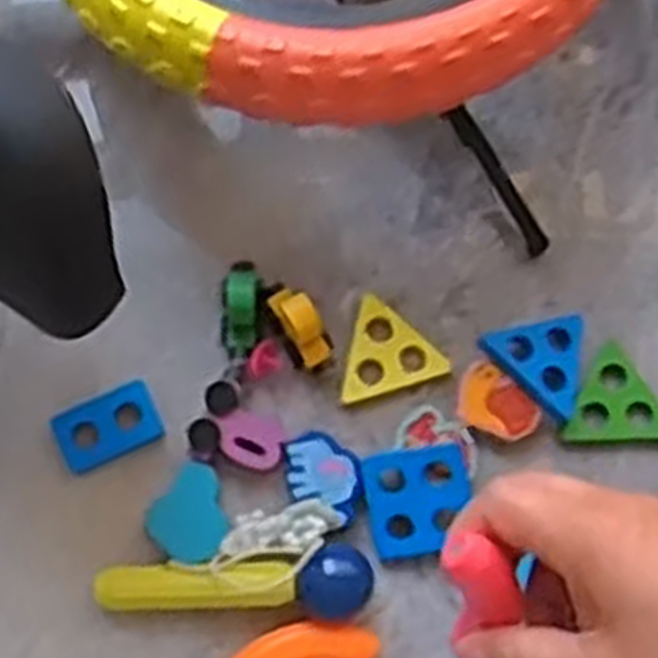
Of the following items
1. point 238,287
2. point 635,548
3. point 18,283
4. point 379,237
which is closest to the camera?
point 635,548

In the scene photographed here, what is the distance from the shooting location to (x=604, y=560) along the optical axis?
37.9cm

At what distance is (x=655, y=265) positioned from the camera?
598mm

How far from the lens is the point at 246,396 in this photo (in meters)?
0.573

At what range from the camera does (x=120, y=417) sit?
565mm

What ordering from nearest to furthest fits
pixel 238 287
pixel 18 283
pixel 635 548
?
pixel 635 548 < pixel 18 283 < pixel 238 287

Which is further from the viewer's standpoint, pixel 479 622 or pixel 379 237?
pixel 379 237

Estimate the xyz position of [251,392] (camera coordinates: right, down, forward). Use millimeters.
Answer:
(-36, 30, 573)

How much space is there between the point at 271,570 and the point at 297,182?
0.186m

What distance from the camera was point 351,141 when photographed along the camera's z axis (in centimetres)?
60.1

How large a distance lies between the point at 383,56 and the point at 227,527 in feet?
0.717

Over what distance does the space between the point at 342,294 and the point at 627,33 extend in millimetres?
200

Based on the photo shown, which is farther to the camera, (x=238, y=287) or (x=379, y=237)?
(x=379, y=237)

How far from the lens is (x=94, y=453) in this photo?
0.564m

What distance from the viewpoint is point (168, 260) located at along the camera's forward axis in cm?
58.1

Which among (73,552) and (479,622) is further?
(73,552)

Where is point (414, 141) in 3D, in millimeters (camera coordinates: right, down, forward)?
(41, -91, 603)

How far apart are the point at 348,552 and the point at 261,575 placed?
3.9 centimetres

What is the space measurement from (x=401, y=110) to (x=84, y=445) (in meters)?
0.212

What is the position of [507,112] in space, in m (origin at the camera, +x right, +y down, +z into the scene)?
(0.088, -0.106, 0.609)

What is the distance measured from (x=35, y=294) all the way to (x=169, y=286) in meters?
0.134

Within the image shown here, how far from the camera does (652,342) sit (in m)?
0.585

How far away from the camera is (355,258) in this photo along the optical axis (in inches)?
23.22
